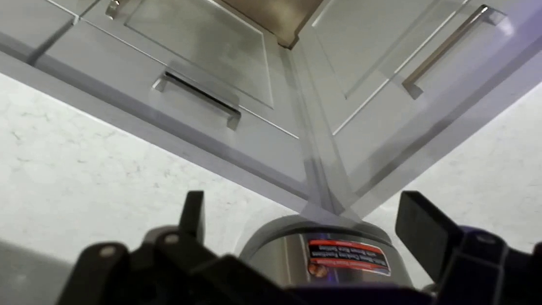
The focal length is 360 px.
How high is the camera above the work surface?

334 millimetres

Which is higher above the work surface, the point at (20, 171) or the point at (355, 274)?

the point at (355, 274)

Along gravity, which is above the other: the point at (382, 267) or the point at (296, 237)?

the point at (382, 267)

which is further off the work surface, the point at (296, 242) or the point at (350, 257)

the point at (350, 257)

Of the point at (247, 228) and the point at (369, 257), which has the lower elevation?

the point at (247, 228)

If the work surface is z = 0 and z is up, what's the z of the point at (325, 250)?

71 millimetres

